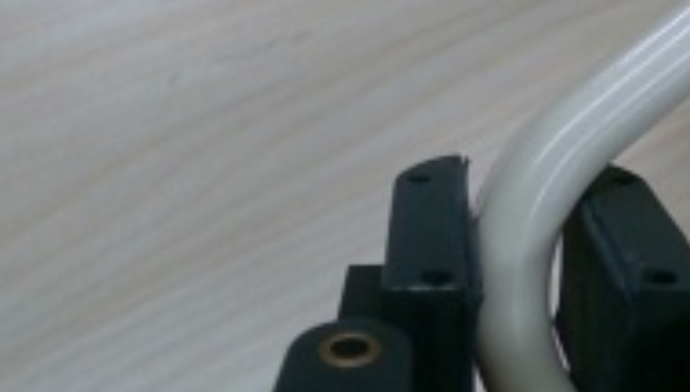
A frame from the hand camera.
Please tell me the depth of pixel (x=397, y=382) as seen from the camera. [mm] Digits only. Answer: 68
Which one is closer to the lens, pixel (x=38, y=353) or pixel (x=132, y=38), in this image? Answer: pixel (x=38, y=353)
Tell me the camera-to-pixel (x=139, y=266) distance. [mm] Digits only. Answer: 244
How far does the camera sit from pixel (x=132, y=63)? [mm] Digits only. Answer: 278
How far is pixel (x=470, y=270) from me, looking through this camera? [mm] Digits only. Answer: 83
